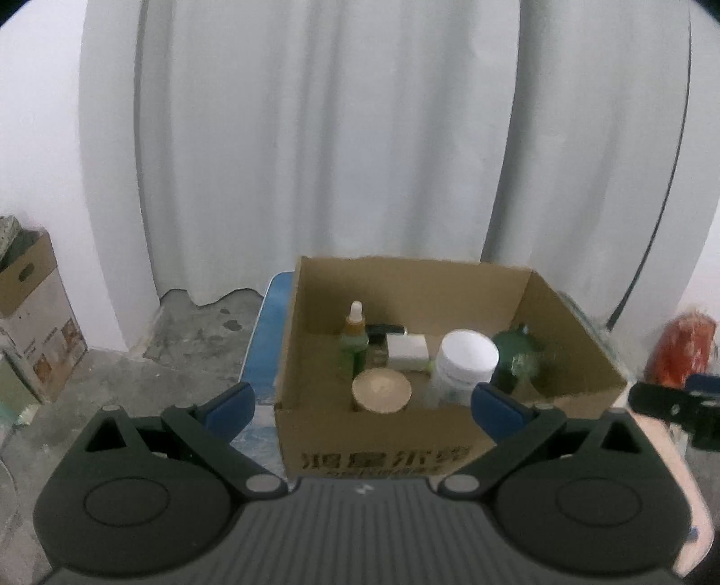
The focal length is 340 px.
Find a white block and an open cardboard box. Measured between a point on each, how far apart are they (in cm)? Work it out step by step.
White block: pixel (407, 353), depth: about 40.6 cm
Open cardboard box: pixel (373, 450), depth: about 24.8 cm
Difference across the image: about 7.2 cm
Depth difference = 40.6 - 24.8 = 15.8 cm
Total distance = sqrt(difference across the image^2 + depth difference^2) = sqrt(7.2^2 + 15.8^2) = 17.4 cm
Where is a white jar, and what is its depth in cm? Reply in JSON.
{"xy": [466, 357], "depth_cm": 28.5}
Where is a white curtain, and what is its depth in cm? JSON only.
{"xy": [338, 135], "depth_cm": 95.8}
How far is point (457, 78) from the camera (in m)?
0.826
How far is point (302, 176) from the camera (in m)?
1.029
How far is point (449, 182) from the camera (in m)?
1.027
